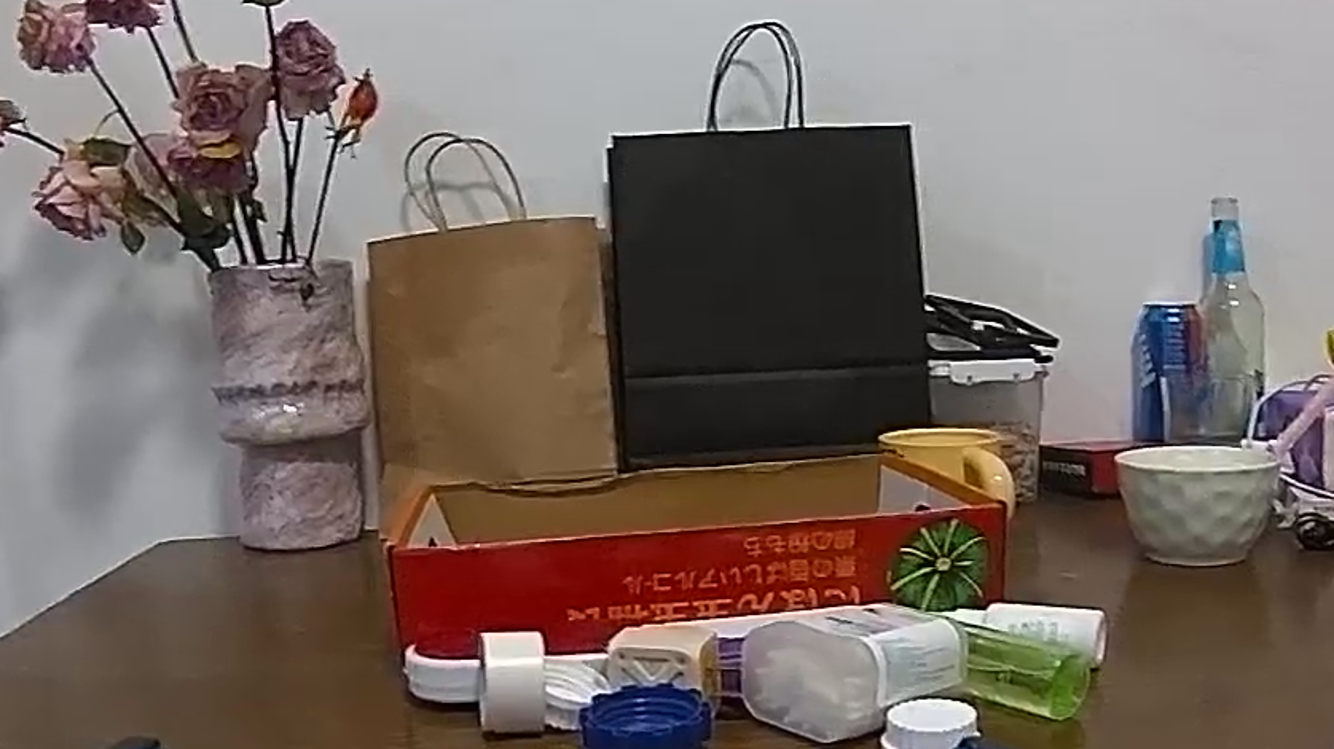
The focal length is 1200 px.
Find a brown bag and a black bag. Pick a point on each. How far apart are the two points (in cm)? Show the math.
Brown bag: at (491, 349), depth ≈ 101.1 cm
Black bag: at (770, 294), depth ≈ 95.2 cm
Gap across the image ≈ 23.2 cm
Depth gap = 101.1 − 95.2 = 5.9 cm
Total distance = √(gap across the image² + depth gap²) = √(23.2² + 5.9²) = 23.9 cm
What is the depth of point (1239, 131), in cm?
102.3
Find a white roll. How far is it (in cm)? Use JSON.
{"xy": [515, 679], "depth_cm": 50.8}
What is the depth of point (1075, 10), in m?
1.02
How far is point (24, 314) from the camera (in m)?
1.08
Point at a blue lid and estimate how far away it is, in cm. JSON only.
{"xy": [646, 727], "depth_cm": 47.4}
